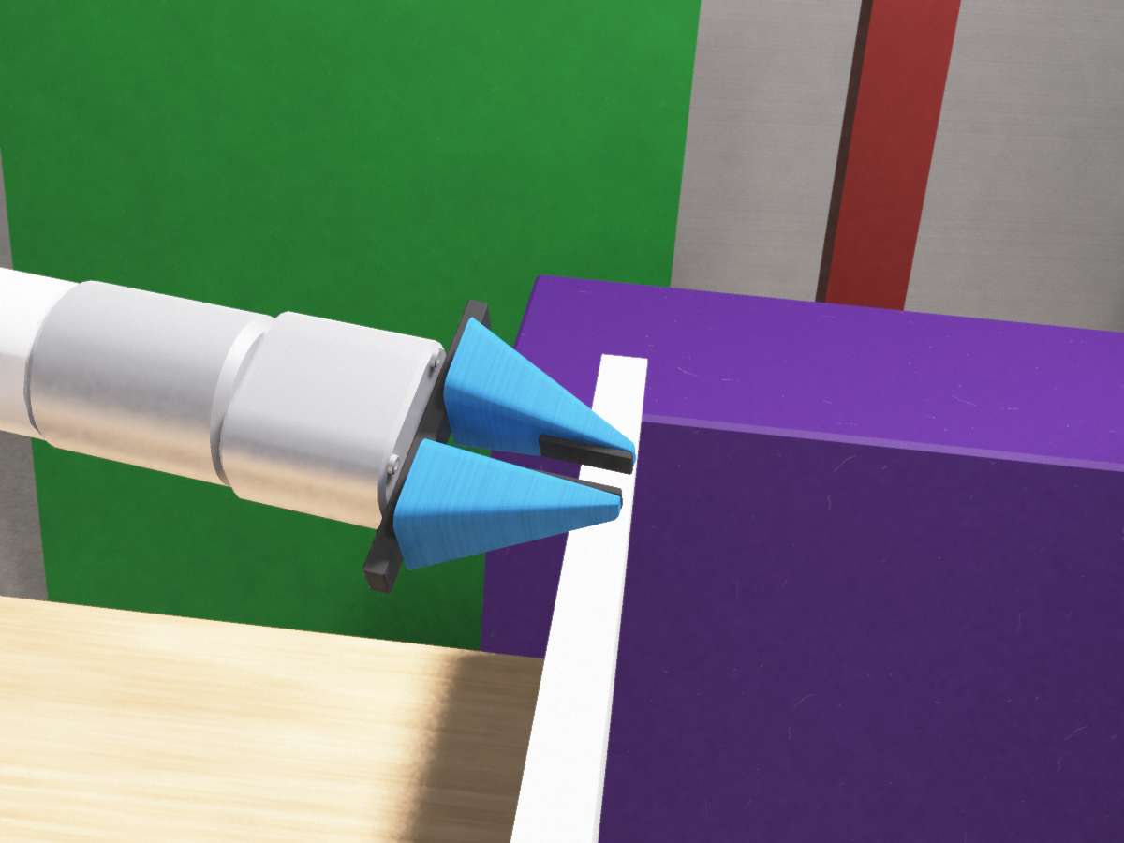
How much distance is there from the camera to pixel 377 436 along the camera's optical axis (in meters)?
0.370

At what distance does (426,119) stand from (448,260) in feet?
0.456

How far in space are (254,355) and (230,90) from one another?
1.033m

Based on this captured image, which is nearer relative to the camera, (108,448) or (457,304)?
(108,448)

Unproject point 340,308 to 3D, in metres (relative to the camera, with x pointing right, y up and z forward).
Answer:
(-0.220, 0.112, 1.438)

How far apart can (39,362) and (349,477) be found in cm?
9.2

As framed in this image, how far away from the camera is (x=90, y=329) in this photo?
388 millimetres

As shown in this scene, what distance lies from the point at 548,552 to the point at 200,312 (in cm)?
68.3

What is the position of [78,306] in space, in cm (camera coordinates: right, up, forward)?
(-13.1, 3.1, 39.2)

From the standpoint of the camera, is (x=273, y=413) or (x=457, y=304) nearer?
(x=273, y=413)

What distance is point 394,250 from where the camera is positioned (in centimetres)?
140.6

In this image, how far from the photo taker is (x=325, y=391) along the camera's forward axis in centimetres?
37.9

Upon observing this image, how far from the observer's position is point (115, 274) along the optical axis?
1.446 meters

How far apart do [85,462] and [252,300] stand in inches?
10.94

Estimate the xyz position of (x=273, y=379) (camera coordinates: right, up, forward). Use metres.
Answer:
(-0.076, 0.011, 0.382)

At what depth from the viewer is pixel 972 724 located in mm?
1087

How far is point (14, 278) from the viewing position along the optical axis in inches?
15.97

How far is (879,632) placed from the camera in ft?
3.477

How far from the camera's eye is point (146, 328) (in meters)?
0.387

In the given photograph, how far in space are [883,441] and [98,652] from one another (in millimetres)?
548
